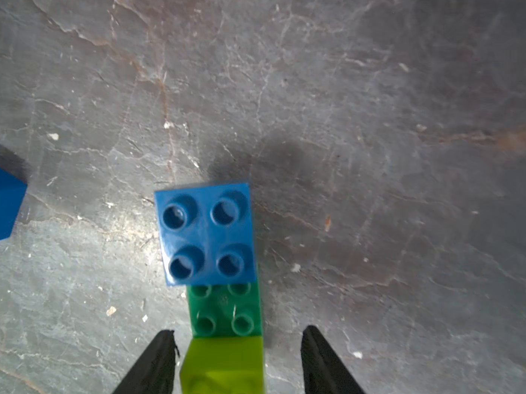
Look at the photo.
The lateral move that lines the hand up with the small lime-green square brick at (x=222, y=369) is 0.2 inches to the left.
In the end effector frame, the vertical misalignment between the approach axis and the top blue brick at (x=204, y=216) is 1.9 inches up.
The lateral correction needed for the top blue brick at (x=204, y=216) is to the left.
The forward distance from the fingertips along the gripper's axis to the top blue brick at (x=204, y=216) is 0.4 inches.
